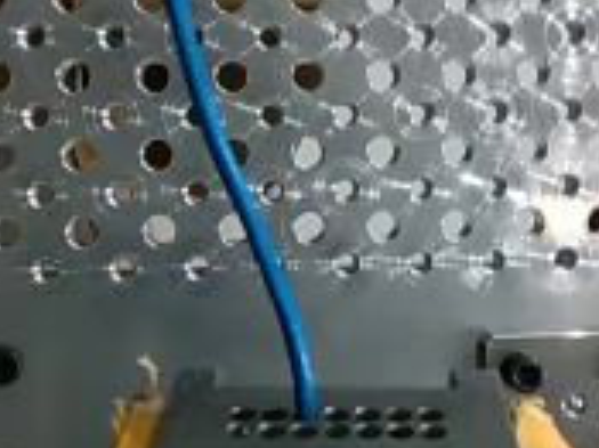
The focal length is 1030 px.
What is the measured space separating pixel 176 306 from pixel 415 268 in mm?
66

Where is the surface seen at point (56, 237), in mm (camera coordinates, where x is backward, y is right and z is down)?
(-272, -64, 4)

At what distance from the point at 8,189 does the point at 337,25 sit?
0.312 ft

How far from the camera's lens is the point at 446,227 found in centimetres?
28.1

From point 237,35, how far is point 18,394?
0.365 feet

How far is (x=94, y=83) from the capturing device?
270mm

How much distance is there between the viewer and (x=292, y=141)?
0.898 ft

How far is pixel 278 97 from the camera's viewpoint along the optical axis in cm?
27.2

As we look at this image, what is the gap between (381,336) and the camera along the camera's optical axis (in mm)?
280

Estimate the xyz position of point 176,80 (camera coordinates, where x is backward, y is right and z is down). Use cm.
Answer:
(-27.0, -3.2, -3.7)

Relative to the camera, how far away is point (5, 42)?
267mm

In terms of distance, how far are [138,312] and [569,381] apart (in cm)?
11.9

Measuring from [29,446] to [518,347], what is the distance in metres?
0.135

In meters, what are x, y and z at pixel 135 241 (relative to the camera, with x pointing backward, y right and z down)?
(-0.273, -0.043, 0.005)

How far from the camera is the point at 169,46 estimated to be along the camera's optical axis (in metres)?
0.270

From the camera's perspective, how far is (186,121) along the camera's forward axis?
27.2cm

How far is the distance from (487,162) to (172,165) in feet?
0.275

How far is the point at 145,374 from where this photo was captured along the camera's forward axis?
0.277 meters
